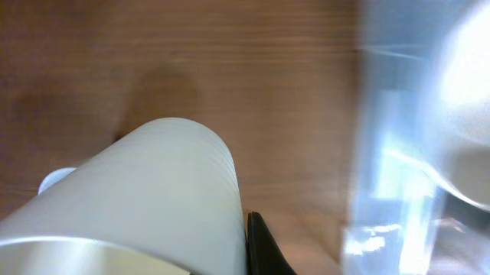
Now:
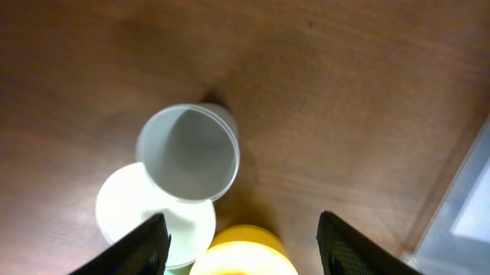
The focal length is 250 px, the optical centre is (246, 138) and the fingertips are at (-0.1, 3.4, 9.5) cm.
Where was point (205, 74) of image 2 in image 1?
[104, 122]
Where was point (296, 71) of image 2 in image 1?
[179, 97]
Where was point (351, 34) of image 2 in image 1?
[213, 51]
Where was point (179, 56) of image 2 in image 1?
[77, 114]
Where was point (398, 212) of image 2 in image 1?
[321, 192]
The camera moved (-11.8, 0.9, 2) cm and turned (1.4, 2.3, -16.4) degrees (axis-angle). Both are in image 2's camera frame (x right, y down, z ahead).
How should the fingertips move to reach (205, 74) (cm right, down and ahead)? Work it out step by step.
Match in image 1: (104, 122)
Lens distortion: small
Corrected for the turn = (104, 122) rotated by (-1.4, -2.3, 16.4) degrees = (101, 86)
Parallax in x = 101 − 205 = -104 px
Pixels from centre = 101 − 246 = -145 px
Depth = (focal length × move right − pixels from centre × move ahead) ÷ parallax = (250 × (-11.8) − (-145) × 2) ÷ (-104) = (-2950 − (-290)) ÷ (-104) = -2660 ÷ (-104) = 25.6 cm
Right of the camera = (x − centre x) × depth ÷ focal length = (205 − 246) × 25.6 ÷ 250 = -4.2 cm
Down from the camera = (y − centre y) × depth ÷ focal length = (74 − 138) × 25.6 ÷ 250 = -6.6 cm
Offset = (right, down, depth) − fingertips = (-4.2, -6.6, 25.6) − (-0.1, 3.4, 9.5) = (-4.1, -10.0, 16.1) cm
Between the fingers? no
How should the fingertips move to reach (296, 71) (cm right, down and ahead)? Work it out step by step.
Match in image 1: (179, 97)
Lens distortion: small
Corrected for the turn = (179, 97) rotated by (-1.4, -2.3, 16.4) degrees = (182, 84)
Parallax in x = 182 − 296 = -114 px
Pixels from centre = 182 − 246 = -64 px
Depth = (focal length × move right − pixels from centre × move ahead) ÷ parallax = (250 × (-11.8) − (-64) × 2) ÷ (-114) = (-2950 − (-128)) ÷ (-114) = -2822 ÷ (-114) = 24.8 cm
Right of the camera = (x − centre x) × depth ÷ focal length = (296 − 246) × 24.8 ÷ 250 = 5.0 cm
Down from the camera = (y − centre y) × depth ÷ focal length = (71 − 138) × 24.8 ÷ 250 = -6.6 cm
Offset = (right, down, depth) − fingertips = (5.0, -6.6, 24.8) − (-0.1, 3.4, 9.5) = (5.1, -10.0, 15.3) cm
Between the fingers? no
